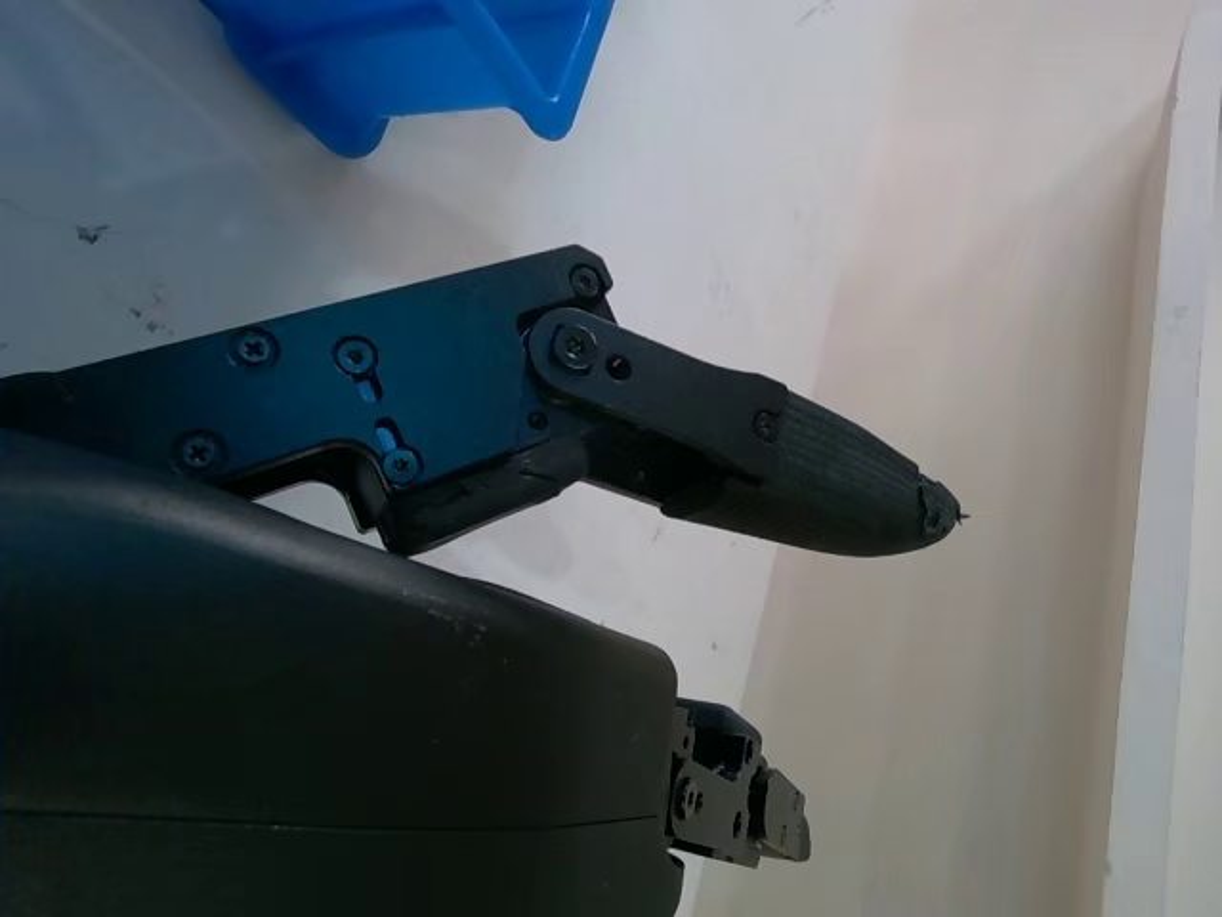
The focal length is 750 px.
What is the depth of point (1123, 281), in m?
0.700
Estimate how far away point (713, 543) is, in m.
0.492
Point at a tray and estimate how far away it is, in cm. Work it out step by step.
Pixel: (411, 58)
Endpoints: (254, 79), (587, 79)
Size in pixels = 587 - 254 = 333 px
Real size ~ 8.0 cm
Distance = focal length * real size / size in pixels = 750 * 8.0 / 333 = 18.0 cm
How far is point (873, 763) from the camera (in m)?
0.608
